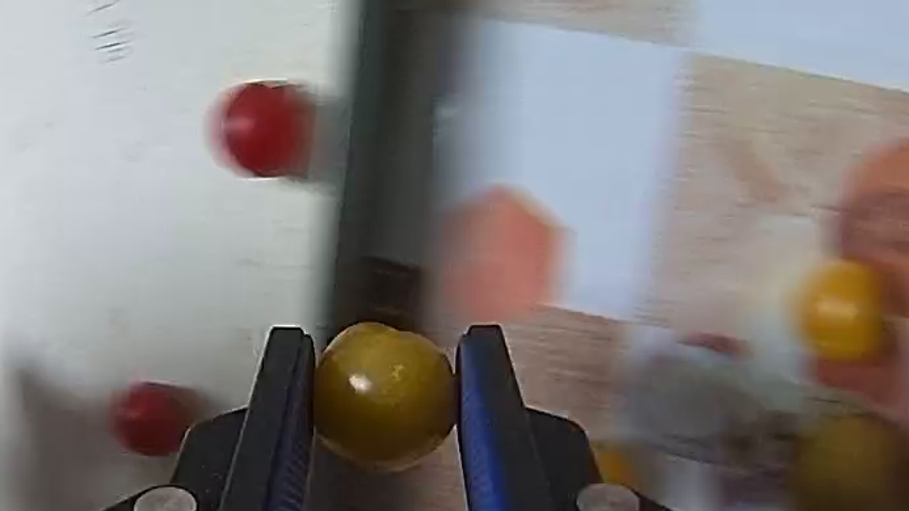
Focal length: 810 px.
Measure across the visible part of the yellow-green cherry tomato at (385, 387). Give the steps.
True size ≈ 2.1 cm
Opposite edges: (378, 471), (391, 326)
Size in the image = sqrt((391 - 378)^2 + (471 - 326)^2) = 146 px
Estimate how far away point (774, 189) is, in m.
0.17
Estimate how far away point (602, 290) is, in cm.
17.6
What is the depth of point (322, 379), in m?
0.11
